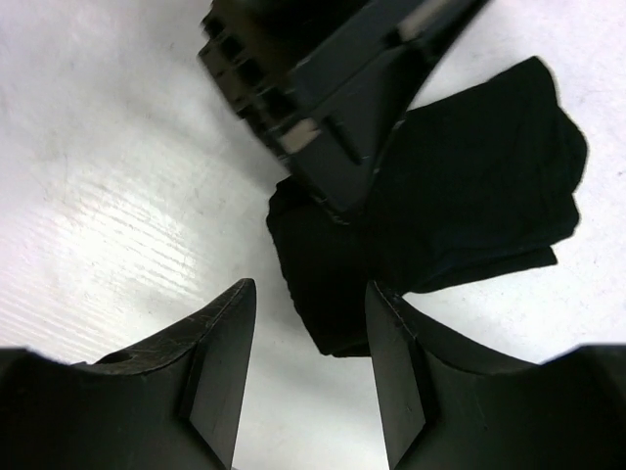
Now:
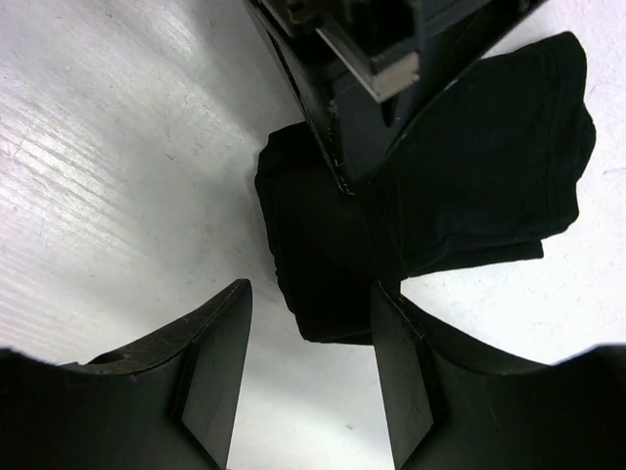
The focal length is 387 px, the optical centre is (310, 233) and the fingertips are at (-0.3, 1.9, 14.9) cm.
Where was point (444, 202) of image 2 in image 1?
[438, 221]
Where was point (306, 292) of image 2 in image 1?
[313, 310]
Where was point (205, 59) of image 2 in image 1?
[219, 135]
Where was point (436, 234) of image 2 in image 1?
[434, 251]
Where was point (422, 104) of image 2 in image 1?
[381, 143]
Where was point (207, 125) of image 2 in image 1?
[226, 184]
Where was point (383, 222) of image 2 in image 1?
[375, 244]
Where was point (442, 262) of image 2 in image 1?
[450, 277]
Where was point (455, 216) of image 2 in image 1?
[452, 233]
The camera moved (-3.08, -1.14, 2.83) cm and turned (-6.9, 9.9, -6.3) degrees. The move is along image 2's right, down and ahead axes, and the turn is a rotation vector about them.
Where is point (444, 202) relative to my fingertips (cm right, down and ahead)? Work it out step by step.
Same point in image 1: (438, 221)
Lens distortion: small
Without the rotation = (438, 221) rotated by (6.9, -9.9, 6.3) degrees = (371, 186)
Shift in x = 371 - 444 = -73 px
Pixels from centre = 371 - 310 = 61 px
Depth = (focal length × move right - pixels from centre × move ahead) / shift = (387 × (-3.08) - 61 × 2.83) / (-73) = (-1191.96 - 172.63) / (-73) = -1364.59 / (-73) = 18.7 cm
Right of the camera = (x - centre x) × depth / focal length = (444 - 310) × 18.7 / 387 = 6.5 cm
Down from the camera = (y - centre y) × depth / focal length = (202 - 233) × 18.7 / 387 = -1.5 cm
Offset = (right, down, depth) - fingertips = (6.5, -1.5, 18.7) - (-0.3, 1.9, 14.9) = (6.8, -3.4, 3.8) cm
Is that point where the fingertips would close? no
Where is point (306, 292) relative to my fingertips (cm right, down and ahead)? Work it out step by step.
Same point in image 1: (313, 310)
Lens distortion: small
Without the rotation = (313, 310) rotated by (6.9, -9.9, 6.3) degrees = (240, 259)
Shift in x = 240 - 306 = -66 px
Pixels from centre = 240 - 310 = -70 px
Depth = (focal length × move right - pixels from centre × move ahead) / shift = (387 × (-3.08) - (-70) × 2.83) / (-66) = (-1191.96 - (-198.1)) / (-66) = -993.86 / (-66) = 15.1 cm
Right of the camera = (x - centre x) × depth / focal length = (306 - 310) × 15.1 / 387 = -0.2 cm
Down from the camera = (y - centre y) × depth / focal length = (292 - 233) × 15.1 / 387 = 2.3 cm
Offset = (right, down, depth) - fingertips = (-0.2, 2.3, 15.1) - (-0.3, 1.9, 14.9) = (0.1, 0.4, 0.2) cm
Is that point where the fingertips would close? yes
